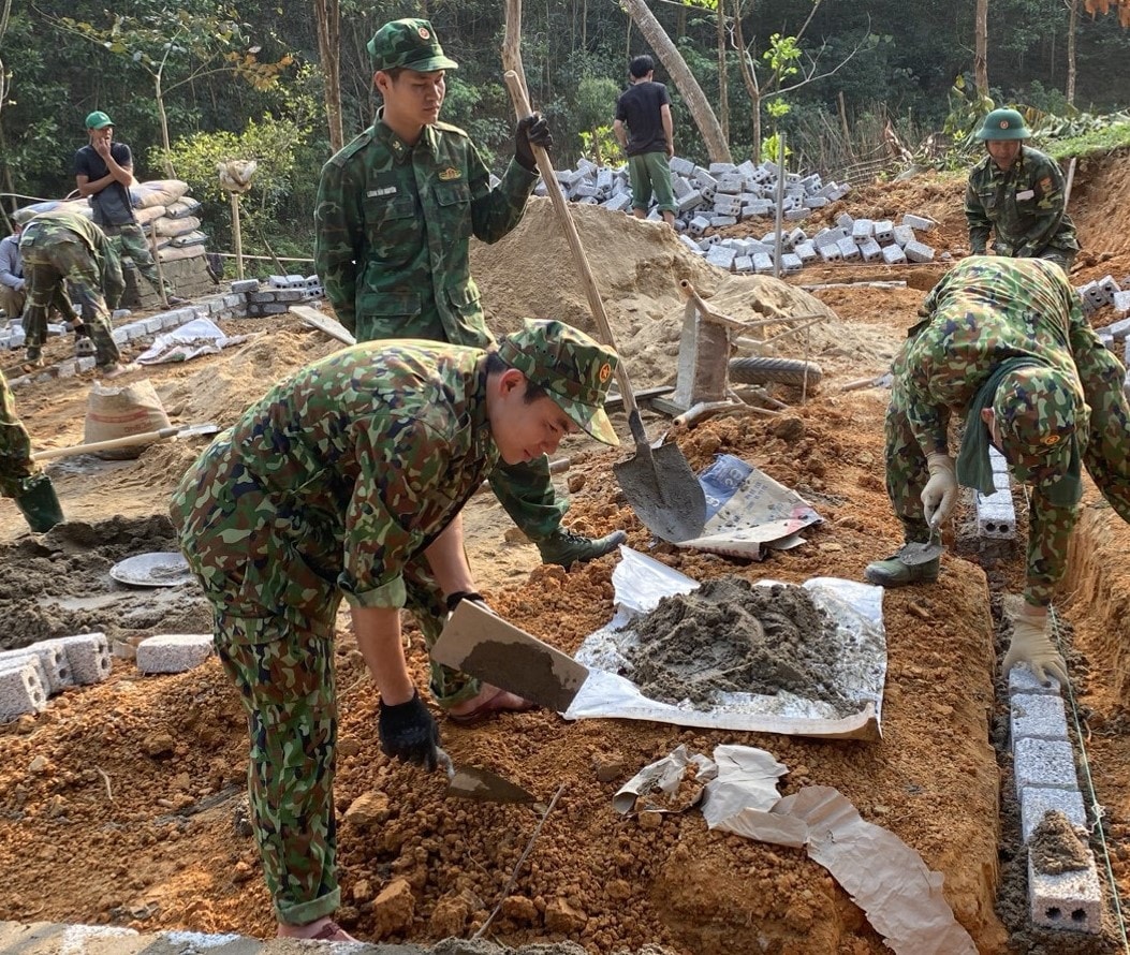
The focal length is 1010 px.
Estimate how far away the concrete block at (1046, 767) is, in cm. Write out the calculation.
Opposite edges: (1013, 765), (1075, 765)
Real size ~ 19.4 cm
Apparent size = 1075 - 1013 = 62 px
Depth = focal length * real size / apparent size = 1010 * 19.4 / 62 = 316.0 cm
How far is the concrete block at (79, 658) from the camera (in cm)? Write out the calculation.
Opposite edges: (51, 642), (108, 642)
Real size ~ 23.6 cm
Apparent size = 108 - 51 = 57 px
Depth = focal length * real size / apparent size = 1010 * 23.6 / 57 = 418.2 cm
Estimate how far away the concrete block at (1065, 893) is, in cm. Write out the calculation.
Opposite edges: (1028, 897), (1102, 897)
Real size ~ 19.5 cm
Apparent size = 1102 - 1028 = 74 px
Depth = focal length * real size / apparent size = 1010 * 19.5 / 74 = 266.1 cm
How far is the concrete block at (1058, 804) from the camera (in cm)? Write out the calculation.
Opposite edges: (1020, 814), (1086, 814)
Real size ~ 19.5 cm
Apparent size = 1086 - 1020 = 66 px
Depth = focal length * real size / apparent size = 1010 * 19.5 / 66 = 298.4 cm
